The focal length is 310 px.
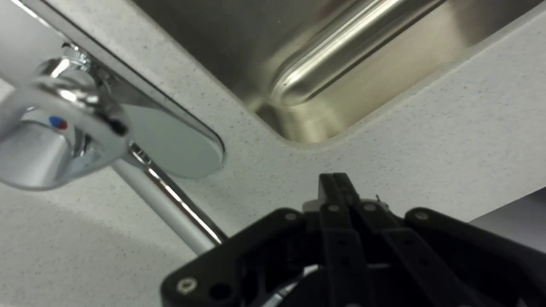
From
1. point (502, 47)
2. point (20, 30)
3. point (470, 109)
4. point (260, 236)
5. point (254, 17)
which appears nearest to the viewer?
point (260, 236)

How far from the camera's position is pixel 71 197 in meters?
0.305

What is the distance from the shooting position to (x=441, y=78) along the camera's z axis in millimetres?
265

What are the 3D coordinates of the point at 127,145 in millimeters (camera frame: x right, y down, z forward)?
(-46, -3, 99)

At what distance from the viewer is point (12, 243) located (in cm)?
25.9

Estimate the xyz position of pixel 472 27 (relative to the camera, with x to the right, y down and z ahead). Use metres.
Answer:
(0.180, -0.116, 0.284)

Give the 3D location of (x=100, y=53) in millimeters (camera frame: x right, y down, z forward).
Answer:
(-116, -68, 210)

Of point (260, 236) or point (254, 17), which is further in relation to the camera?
point (254, 17)

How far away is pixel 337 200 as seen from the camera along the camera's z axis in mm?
134

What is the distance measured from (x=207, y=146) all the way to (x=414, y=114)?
19.0 cm

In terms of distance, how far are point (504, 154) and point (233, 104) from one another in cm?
29.8

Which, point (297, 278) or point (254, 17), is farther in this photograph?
point (254, 17)

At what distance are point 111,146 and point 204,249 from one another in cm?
11.5

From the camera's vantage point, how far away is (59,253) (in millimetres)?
283

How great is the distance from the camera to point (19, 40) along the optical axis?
0.638 feet

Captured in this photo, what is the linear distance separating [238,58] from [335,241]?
0.313 m

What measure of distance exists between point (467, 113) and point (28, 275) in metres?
0.410

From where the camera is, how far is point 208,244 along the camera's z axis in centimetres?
19.3

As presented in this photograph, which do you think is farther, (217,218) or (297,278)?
(217,218)

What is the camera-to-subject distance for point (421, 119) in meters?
0.292

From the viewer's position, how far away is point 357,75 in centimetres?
36.2

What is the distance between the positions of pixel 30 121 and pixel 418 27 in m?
0.350

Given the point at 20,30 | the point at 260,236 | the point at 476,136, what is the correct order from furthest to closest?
the point at 476,136 → the point at 20,30 → the point at 260,236
